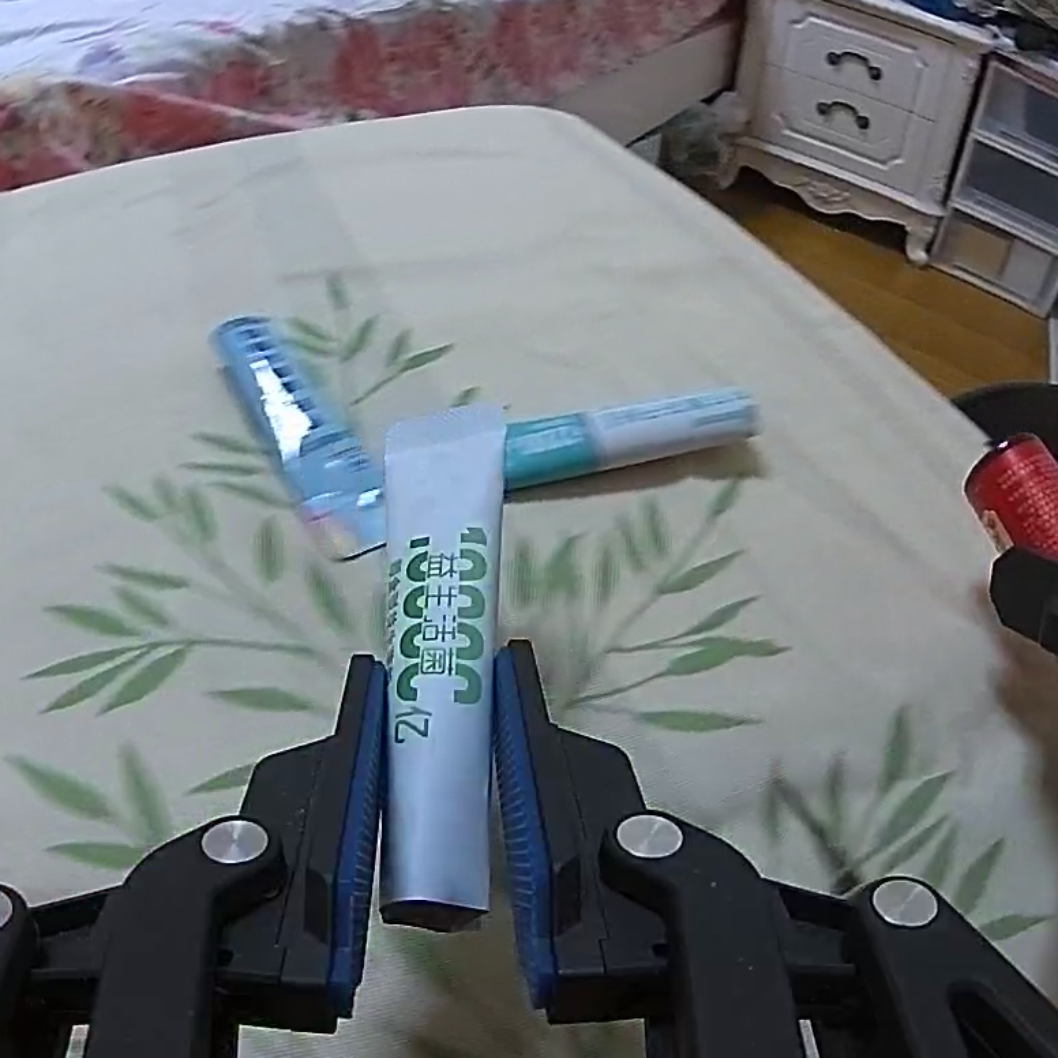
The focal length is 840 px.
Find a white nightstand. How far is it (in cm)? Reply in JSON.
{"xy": [854, 82], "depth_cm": 146.0}
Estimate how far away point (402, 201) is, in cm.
32.1
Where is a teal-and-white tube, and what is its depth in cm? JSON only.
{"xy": [438, 464], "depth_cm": 14.4}
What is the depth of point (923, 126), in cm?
142.6
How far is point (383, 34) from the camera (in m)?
0.740
